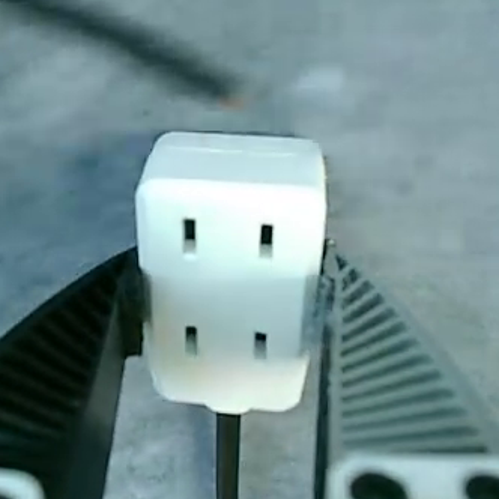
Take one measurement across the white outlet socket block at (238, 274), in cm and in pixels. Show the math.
Physical size: about 3.3 cm
Edge pixels: (143, 274), (319, 274)
Apparent size = 319 - 143 = 176 px
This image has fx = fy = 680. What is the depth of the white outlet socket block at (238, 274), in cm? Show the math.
Depth = focal length * physical size / apparent size = 680 * 3.3 / 176 = 12.8 cm
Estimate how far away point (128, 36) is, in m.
0.133
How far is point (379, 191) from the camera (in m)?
0.144
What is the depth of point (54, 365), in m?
0.100
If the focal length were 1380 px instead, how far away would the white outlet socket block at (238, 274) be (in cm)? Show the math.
Depth = focal length * physical size / apparent size = 1380 * 3.3 / 176 = 25.9 cm
